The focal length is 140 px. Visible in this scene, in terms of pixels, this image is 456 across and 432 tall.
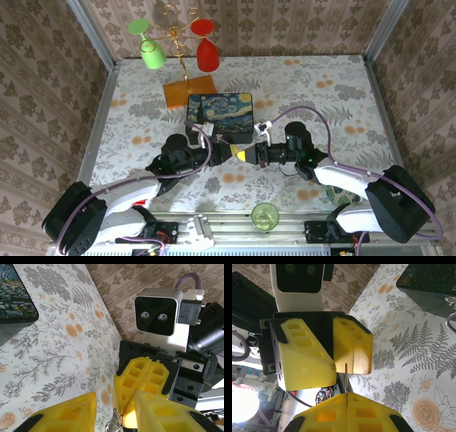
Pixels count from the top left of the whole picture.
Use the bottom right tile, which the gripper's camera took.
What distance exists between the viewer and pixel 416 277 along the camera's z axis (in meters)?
0.204

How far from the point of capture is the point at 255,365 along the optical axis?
36.3 centimetres

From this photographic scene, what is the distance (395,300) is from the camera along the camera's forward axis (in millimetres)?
370

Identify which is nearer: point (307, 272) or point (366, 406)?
point (366, 406)

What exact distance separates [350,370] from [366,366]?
0.023 meters

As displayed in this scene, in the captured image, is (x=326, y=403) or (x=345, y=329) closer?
(x=326, y=403)

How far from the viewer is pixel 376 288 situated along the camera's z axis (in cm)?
49.5

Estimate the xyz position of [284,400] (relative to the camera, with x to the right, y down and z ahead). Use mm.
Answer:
(-407, 354, 915)

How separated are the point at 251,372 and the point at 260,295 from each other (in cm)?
119.7

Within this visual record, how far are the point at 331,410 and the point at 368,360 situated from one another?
0.043 meters

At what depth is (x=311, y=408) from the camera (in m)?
0.070

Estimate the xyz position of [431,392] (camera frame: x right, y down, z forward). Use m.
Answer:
(0.130, 0.066, 0.203)

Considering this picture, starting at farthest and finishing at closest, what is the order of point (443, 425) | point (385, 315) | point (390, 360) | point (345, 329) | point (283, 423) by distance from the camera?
1. point (283, 423)
2. point (385, 315)
3. point (390, 360)
4. point (443, 425)
5. point (345, 329)

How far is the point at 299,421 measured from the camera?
6.0 cm

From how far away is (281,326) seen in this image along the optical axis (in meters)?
0.102

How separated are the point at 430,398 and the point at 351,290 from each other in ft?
1.900

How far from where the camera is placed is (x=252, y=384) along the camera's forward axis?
45.29 inches

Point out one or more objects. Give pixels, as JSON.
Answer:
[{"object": "key", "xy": [346, 378]}]
